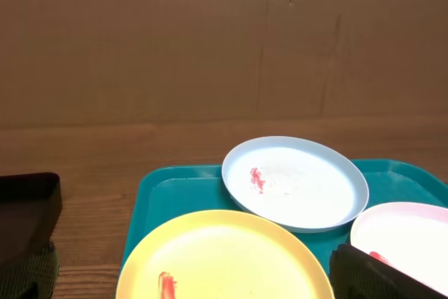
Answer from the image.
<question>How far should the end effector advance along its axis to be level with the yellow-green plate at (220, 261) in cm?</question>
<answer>14.2 cm</answer>
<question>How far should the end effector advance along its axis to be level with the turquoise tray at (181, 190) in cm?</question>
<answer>26.5 cm</answer>
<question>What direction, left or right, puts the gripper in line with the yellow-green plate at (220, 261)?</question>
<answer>right</answer>
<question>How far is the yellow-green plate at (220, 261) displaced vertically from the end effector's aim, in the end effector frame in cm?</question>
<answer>down: 15.2 cm</answer>
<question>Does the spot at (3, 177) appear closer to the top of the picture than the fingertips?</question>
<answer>yes</answer>
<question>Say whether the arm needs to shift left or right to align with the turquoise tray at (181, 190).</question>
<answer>left</answer>
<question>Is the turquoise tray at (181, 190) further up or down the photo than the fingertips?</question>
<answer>up</answer>
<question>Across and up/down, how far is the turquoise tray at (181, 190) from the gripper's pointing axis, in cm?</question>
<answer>left: 1.8 cm; down: 14.5 cm</answer>
